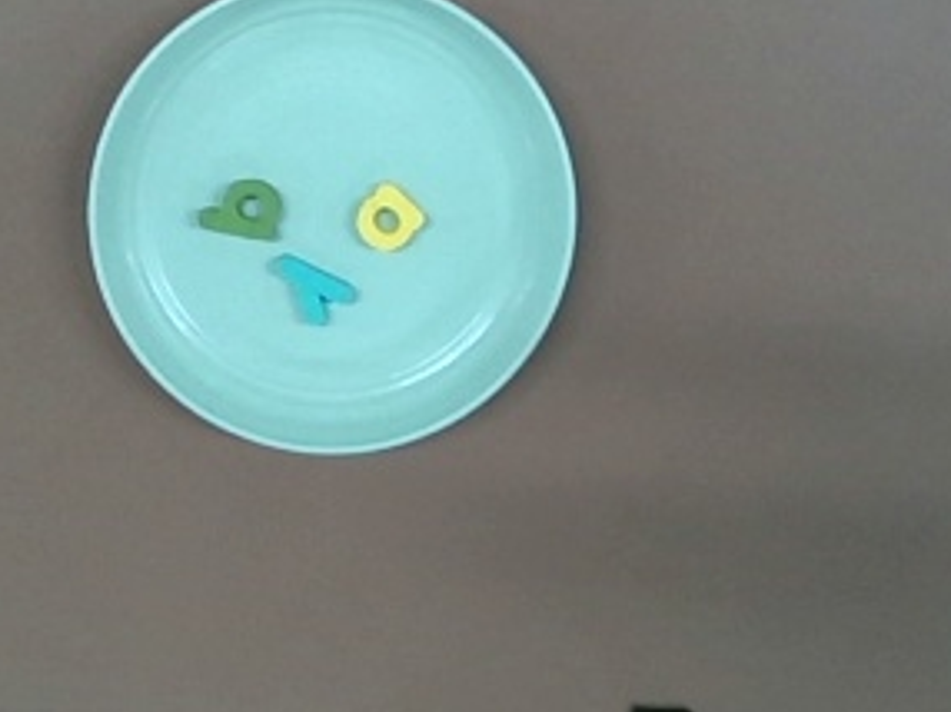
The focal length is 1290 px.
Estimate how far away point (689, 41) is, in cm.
53.4
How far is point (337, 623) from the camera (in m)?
0.587
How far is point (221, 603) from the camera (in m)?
0.586
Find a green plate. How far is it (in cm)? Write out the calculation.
Position in the image: (234, 380)
Edge pixels: (160, 42), (503, 385)
Apparent size = sqrt((503 - 160)^2 + (385 - 42)^2) = 485 px
Real size: about 20.1 cm
Distance = focal length * real size / apparent size = 1290 * 20.1 / 485 = 53.5 cm
